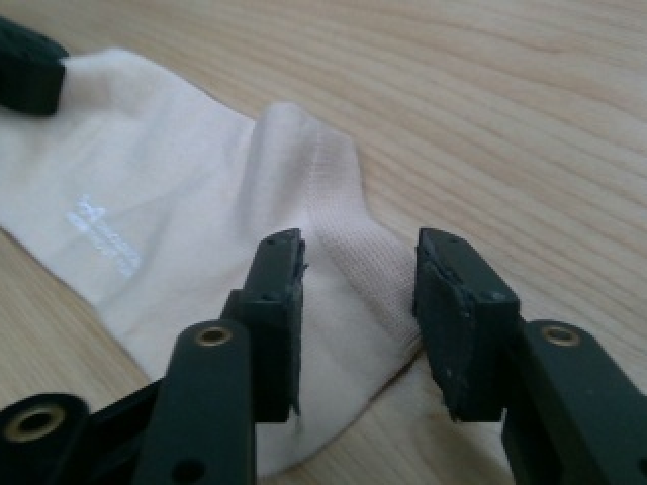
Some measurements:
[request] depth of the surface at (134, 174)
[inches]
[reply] approximately 6.1 in
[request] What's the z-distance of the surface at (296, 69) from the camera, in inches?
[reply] approximately 6.7 in
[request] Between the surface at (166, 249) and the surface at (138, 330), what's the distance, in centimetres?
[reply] approximately 2.5 cm
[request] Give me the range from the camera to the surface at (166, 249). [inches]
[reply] approximately 4.9 in
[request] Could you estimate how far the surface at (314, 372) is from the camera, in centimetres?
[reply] approximately 10.8 cm
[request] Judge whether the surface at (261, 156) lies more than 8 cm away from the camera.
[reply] yes
